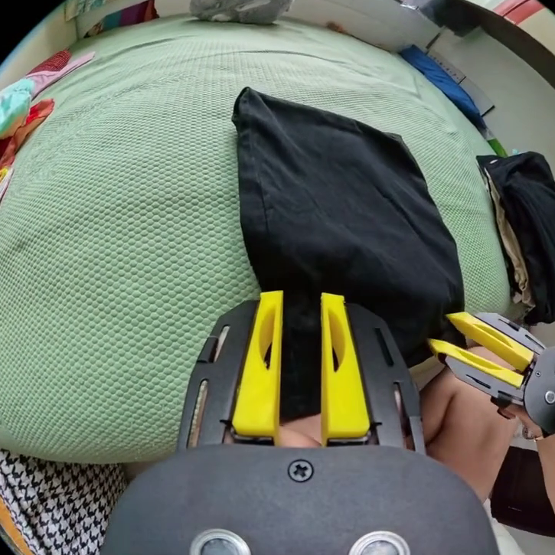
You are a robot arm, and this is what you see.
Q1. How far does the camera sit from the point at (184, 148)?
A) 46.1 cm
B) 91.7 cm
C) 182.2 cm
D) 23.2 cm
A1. D)

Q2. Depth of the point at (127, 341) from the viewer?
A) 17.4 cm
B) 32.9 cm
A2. A)

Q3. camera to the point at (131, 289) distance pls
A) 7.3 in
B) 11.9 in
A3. A)

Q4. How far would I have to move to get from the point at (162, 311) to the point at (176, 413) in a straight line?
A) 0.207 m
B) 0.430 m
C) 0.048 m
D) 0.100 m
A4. D)

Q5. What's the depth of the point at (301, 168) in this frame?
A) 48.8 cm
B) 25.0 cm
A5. B)

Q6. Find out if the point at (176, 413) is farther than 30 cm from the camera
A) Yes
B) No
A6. B)

